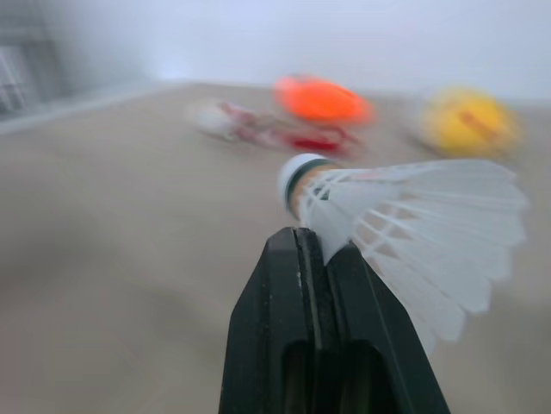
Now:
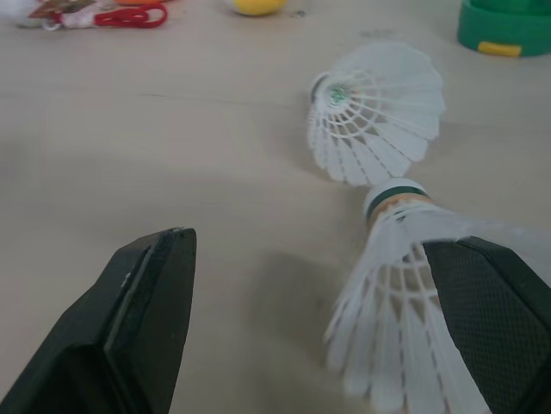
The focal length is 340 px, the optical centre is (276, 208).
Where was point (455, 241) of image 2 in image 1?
on the gripper
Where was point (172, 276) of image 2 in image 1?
on the gripper
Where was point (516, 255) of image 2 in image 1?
on the gripper
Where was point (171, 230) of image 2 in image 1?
on the gripper
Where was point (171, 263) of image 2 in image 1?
on the gripper
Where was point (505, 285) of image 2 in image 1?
on the gripper
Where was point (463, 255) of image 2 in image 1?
on the gripper
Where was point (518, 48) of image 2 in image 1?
out of view
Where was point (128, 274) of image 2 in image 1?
on the gripper
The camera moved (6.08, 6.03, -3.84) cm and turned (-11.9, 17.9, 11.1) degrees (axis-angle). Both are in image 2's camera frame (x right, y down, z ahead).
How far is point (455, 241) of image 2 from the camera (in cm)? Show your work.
Same point in image 1: it moves with the camera, so can't triangulate
Depth: about 8.4 cm
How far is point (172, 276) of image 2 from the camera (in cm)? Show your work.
Same point in image 1: it moves with the camera, so can't triangulate
Depth: about 7.5 cm
